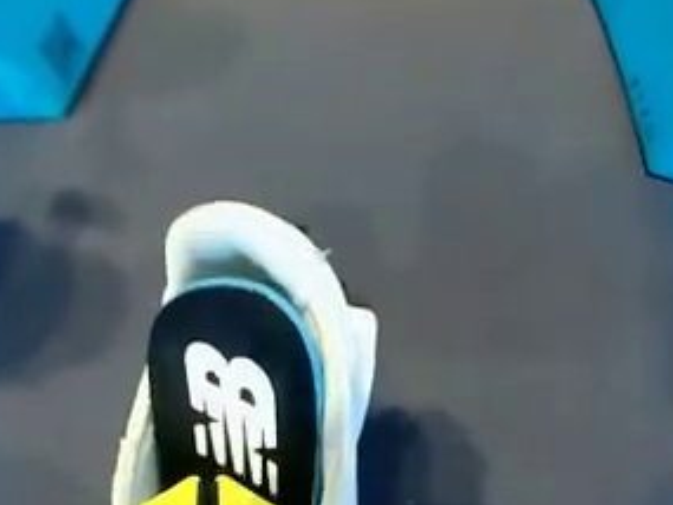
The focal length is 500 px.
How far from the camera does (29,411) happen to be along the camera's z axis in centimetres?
23.5

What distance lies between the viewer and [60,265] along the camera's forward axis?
27.0 cm

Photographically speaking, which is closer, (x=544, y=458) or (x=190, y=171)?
(x=544, y=458)

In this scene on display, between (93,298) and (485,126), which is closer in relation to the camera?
(93,298)

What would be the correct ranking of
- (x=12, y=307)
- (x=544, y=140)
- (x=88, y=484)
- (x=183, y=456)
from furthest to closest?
(x=544, y=140)
(x=12, y=307)
(x=88, y=484)
(x=183, y=456)

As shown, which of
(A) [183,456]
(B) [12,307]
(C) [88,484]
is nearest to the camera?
(A) [183,456]

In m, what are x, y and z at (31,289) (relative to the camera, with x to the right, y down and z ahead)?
(-0.186, 0.020, 0.265)

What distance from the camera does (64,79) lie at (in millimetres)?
306

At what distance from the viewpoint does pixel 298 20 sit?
342mm

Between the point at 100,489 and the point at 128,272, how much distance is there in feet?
0.41

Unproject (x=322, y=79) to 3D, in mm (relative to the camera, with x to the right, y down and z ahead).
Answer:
(-5, -114, 317)

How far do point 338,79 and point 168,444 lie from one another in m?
0.25

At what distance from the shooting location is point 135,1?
0.37m

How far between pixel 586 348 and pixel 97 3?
16.26 inches

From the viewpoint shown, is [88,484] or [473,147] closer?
[88,484]

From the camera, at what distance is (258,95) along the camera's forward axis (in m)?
0.31

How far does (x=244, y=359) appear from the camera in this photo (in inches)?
5.72

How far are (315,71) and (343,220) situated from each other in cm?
11.3

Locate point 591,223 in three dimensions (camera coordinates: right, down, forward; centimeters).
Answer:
(15.6, -2.0, 27.3)

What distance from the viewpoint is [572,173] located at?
0.938ft

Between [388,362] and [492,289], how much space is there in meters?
0.07

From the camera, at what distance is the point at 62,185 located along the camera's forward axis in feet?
0.96

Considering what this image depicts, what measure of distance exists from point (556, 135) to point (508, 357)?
14.8 cm
